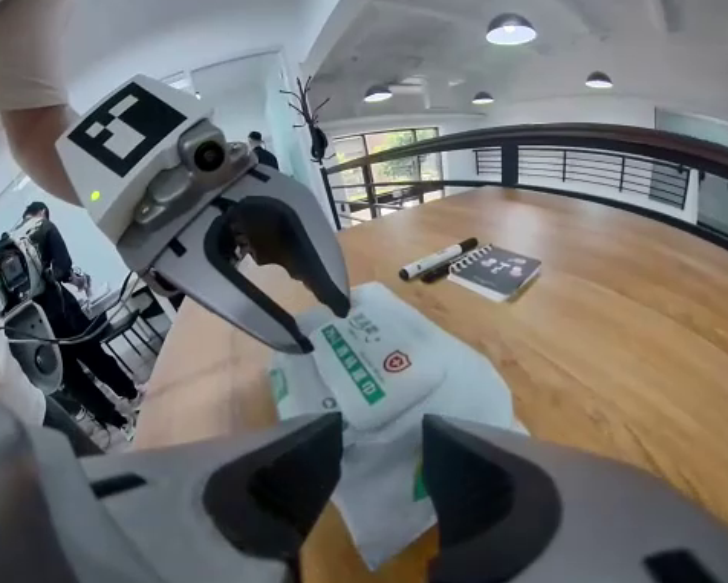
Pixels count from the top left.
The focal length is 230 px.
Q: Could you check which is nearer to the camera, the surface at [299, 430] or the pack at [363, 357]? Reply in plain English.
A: The surface at [299, 430] is nearer the lens.
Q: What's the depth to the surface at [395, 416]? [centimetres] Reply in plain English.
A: Roughly 11.2 centimeters from the viewpoint.
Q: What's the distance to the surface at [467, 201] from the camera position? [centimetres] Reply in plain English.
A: Maybe 61.3 centimeters.
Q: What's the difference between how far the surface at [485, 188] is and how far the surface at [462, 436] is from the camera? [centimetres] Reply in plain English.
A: Roughly 65.9 centimeters farther from the camera.
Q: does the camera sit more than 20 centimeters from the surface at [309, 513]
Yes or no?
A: no
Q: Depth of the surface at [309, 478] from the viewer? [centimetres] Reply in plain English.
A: The depth is 7.5 centimeters.
